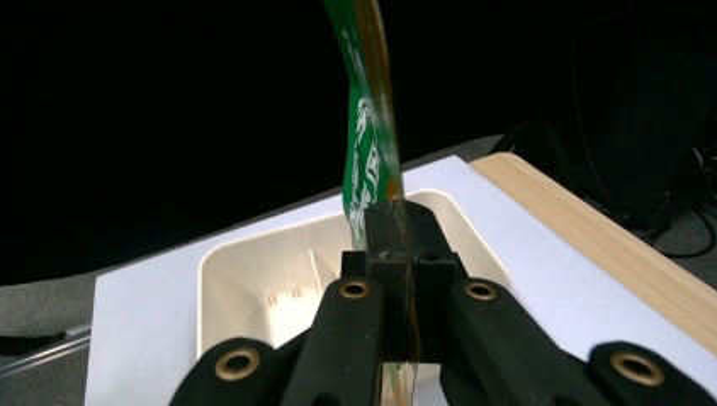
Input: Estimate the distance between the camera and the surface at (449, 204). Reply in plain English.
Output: The z-distance from the camera to the surface at (449, 204) is 358 millimetres.
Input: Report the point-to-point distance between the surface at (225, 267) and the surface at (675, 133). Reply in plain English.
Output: The vector from the surface at (225, 267) to the surface at (675, 133) has a length of 1306 millimetres.
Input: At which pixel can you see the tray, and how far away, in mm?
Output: (245, 260), 346 millimetres
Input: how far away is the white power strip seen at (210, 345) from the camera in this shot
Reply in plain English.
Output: I don't see the white power strip anywhere in the frame.
